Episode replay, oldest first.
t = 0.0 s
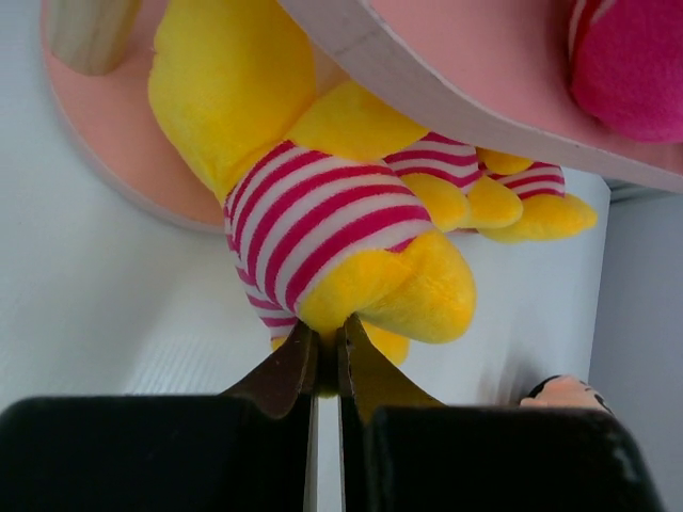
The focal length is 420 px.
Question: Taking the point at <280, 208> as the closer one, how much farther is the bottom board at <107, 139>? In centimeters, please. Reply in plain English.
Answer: by 7.6 cm

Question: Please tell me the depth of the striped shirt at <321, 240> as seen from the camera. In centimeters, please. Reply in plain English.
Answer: Depth: 11.9 cm.

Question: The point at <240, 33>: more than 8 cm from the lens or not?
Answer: yes

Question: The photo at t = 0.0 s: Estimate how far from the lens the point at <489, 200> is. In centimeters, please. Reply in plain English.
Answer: I'd say 25.0 cm.

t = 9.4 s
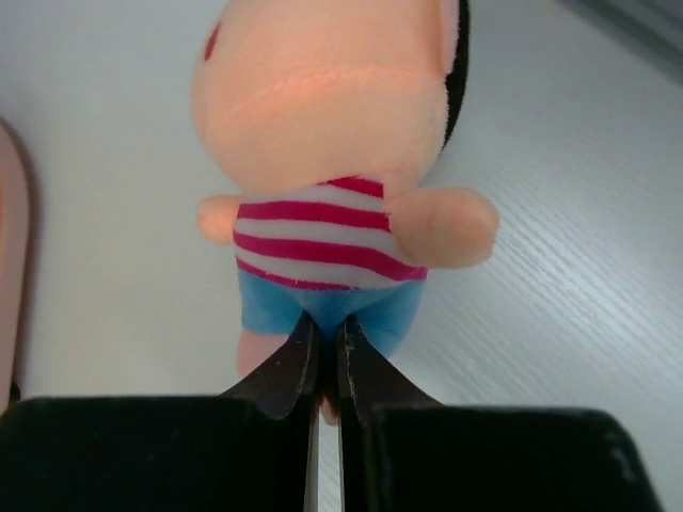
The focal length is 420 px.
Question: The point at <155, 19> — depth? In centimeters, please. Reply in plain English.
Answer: Maybe 27.3 cm.

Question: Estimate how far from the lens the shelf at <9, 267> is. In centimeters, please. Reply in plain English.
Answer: Maybe 27.3 cm.

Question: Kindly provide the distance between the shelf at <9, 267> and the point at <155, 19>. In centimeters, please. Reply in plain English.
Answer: ~19.0 cm

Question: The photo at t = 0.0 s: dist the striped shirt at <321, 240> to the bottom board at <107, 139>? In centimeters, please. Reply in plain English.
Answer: About 14.4 cm.

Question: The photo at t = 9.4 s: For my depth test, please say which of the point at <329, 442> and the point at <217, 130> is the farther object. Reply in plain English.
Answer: Probably the point at <217, 130>.

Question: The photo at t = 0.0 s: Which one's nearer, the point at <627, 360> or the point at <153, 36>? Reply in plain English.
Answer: The point at <153, 36>.

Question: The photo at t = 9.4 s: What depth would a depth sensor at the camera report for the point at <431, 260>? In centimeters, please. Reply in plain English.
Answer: It's about 11.8 cm away.

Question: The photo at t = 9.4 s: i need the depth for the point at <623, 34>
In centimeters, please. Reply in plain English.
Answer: Somewhere near 19.7 cm.

